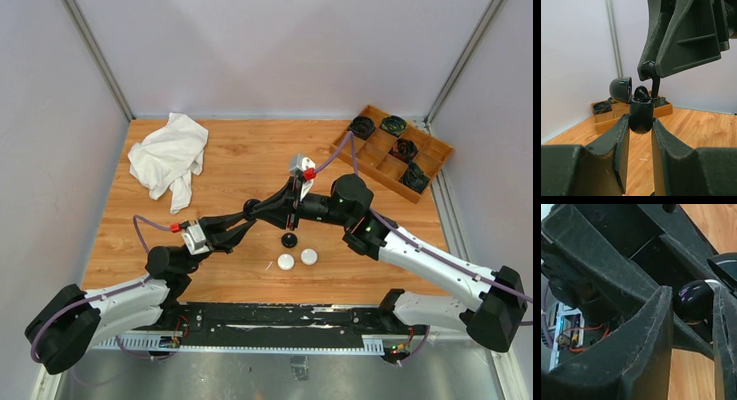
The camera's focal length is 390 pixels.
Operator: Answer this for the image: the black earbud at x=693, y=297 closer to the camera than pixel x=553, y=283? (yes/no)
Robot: yes
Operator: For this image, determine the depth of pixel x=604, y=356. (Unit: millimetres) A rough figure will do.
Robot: Pixel x=604, y=356 sits 88 mm from the camera.
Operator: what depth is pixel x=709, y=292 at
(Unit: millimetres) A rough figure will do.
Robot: The image puts pixel x=709, y=292 at a depth of 142 mm.
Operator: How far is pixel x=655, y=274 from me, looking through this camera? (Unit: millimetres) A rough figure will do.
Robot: The depth of pixel x=655, y=274 is 237 mm.
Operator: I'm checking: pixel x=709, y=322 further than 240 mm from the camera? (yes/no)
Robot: no
